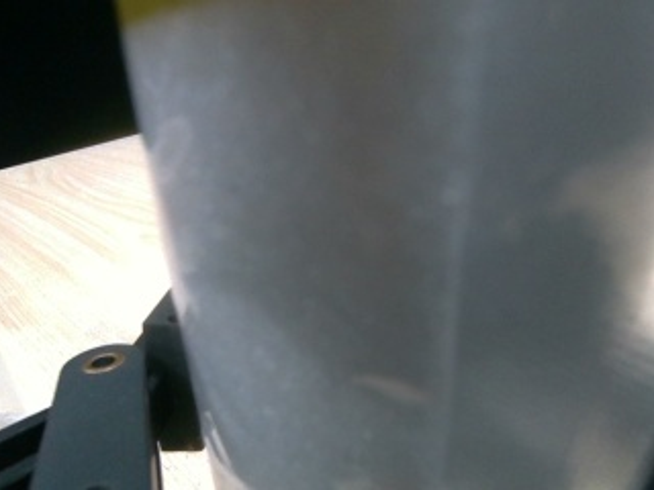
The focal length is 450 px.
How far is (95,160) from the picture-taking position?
452 millimetres

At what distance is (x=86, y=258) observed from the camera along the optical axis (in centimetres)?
27.8

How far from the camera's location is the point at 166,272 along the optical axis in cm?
26.0

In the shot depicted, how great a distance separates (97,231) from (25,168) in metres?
0.203

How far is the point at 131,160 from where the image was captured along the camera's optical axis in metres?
0.447

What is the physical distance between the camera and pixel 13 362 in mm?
198

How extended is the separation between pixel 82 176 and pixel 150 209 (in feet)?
0.409

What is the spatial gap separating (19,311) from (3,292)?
27mm

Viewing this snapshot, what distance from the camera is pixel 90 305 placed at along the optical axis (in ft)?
0.766

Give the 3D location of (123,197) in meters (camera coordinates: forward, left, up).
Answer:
(0.362, 0.166, 0.039)

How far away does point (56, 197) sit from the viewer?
368mm

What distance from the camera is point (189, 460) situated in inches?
5.82

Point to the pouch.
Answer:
(426,246)

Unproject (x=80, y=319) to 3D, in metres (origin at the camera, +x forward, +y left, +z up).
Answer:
(0.224, 0.125, -0.038)
